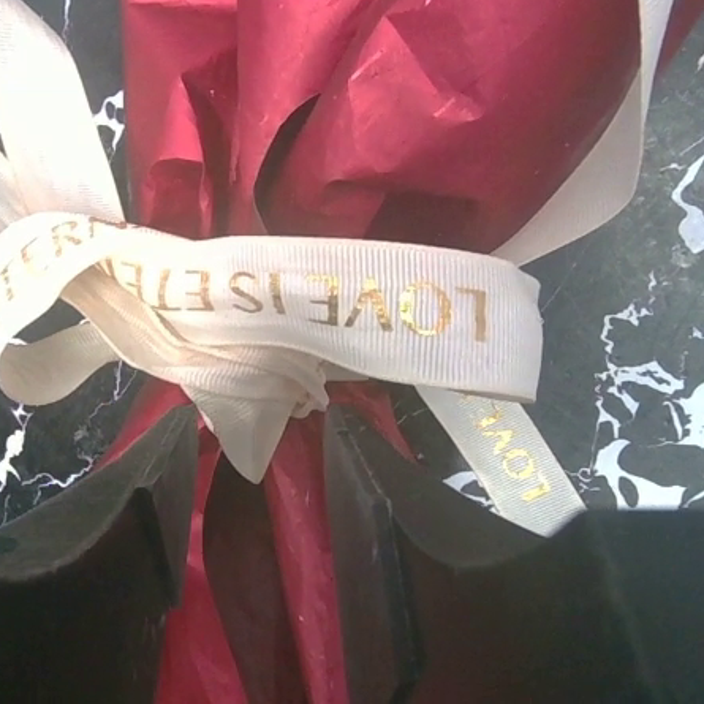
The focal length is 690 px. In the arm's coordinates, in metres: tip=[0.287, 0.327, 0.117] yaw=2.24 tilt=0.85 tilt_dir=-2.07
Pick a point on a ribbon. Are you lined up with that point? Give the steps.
Ribbon: pixel (250, 317)
Going straight down, the gripper lands at: (233, 412)
Offset right in the image ≈ 0.010 m
Offset up in the image ≈ 0.021 m
Image right, in the arm's axes = (cos(yaw), sin(yaw)) = (cos(2.24), sin(2.24)) = (-0.620, 0.784)
Image up, in the arm's axes = (-sin(yaw), cos(yaw)) = (-0.784, -0.620)
Move = offset right * image right + offset up * image up = 0.010 * (-0.620, 0.784) + 0.021 * (-0.784, -0.620) = (-0.023, -0.005) m
Goal = tip + move = (0.287, 0.327) + (-0.023, -0.005) = (0.264, 0.322) m
Length of the move = sqrt((-0.023)^2 + (-0.005)^2) = 0.024 m
Lined up (within 0.02 m)? 0.024 >= 0.02, so no
